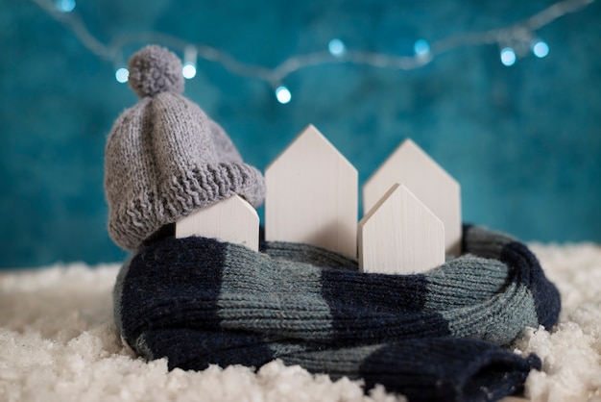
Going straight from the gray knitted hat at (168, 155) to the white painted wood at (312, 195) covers 14 cm.
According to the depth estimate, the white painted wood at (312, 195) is 78 cm from the camera.
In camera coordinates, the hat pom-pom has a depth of 78 cm.
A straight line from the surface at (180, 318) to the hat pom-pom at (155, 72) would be 23 cm long.
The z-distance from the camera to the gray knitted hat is 72 cm.
